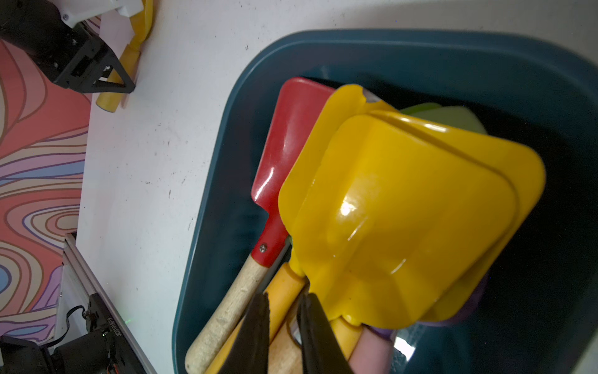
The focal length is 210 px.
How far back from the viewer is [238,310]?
0.490 ft

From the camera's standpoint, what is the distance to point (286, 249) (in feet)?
0.499

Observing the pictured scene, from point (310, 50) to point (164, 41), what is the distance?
286 millimetres

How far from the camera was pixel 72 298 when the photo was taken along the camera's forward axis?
464mm

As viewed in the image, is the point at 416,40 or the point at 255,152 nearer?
the point at 416,40

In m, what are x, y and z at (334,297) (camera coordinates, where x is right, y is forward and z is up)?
(0.025, 0.114, -0.057)

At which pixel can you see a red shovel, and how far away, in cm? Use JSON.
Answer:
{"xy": [284, 146], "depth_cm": 13.9}

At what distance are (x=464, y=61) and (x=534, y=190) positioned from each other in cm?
4.7

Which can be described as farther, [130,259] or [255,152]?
[130,259]

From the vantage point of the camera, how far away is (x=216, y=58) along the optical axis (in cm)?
23.6

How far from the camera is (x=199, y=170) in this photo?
0.825ft

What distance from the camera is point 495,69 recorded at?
7.3 cm

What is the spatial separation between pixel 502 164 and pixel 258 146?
135 mm

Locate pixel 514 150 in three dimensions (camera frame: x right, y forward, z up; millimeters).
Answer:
(74, 69, 11)

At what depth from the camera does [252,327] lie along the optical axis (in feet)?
0.235

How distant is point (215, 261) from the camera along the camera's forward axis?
0.572ft

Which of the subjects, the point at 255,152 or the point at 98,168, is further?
the point at 98,168
